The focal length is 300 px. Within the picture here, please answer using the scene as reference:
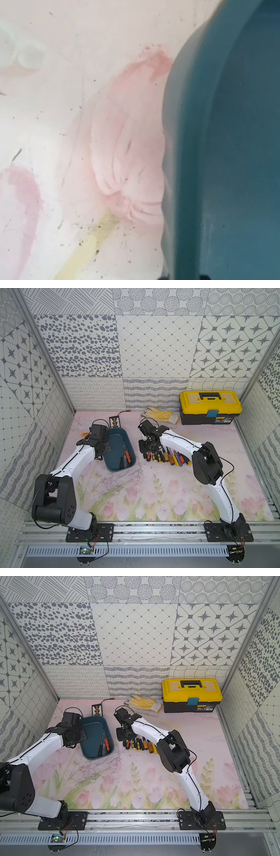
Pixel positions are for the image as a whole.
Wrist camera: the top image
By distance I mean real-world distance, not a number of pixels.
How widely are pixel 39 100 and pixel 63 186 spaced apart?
0.175ft

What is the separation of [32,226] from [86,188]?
0.04 m

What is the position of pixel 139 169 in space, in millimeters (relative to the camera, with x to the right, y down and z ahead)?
(1, 17, 194)

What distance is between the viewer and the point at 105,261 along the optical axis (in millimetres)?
193

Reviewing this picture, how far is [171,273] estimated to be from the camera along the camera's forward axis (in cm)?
7.2

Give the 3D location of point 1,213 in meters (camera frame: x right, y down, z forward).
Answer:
(-0.082, 0.042, 0.200)

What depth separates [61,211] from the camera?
19.7 cm

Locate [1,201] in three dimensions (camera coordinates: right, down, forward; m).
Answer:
(-0.082, 0.034, 0.200)

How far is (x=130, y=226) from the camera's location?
7.59 inches

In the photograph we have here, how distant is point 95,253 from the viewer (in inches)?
7.65

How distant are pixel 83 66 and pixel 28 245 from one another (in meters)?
0.11

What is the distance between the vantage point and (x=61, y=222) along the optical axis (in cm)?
19.7

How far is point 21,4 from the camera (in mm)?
204

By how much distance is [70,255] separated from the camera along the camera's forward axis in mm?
195

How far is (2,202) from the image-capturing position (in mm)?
200

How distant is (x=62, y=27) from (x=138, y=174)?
10.2cm

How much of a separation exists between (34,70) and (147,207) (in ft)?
0.36

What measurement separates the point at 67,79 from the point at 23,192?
7.1 cm
